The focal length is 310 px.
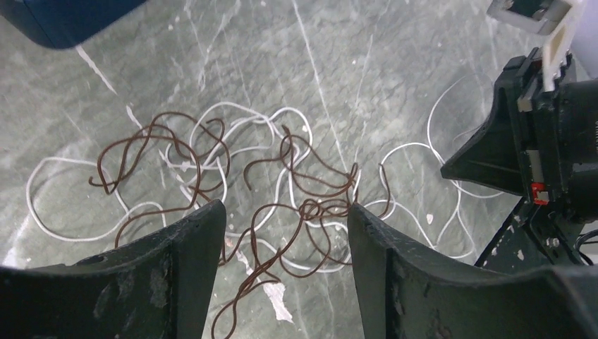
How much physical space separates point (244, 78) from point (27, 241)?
0.648 feet

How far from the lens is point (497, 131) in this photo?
235mm

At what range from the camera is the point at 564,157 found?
0.20m

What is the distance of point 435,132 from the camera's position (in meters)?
0.34

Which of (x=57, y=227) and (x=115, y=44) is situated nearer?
(x=57, y=227)

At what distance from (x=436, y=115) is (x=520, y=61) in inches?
4.97

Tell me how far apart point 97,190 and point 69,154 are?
0.106 feet

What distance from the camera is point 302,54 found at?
0.30 metres

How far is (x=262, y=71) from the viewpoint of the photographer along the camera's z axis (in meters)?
0.28

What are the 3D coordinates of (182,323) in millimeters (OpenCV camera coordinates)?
(-36, 48, 96)

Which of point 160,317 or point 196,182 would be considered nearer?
point 160,317

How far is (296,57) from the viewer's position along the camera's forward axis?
0.30m

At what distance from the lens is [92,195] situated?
21.4 cm

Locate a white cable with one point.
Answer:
(59,237)

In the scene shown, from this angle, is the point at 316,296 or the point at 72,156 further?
the point at 316,296

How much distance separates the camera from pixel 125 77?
23.8 centimetres

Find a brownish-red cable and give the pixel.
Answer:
[296, 152]

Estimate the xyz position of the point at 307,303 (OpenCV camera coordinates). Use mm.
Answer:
(7, 110, 253)

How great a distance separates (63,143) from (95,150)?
0.068 ft
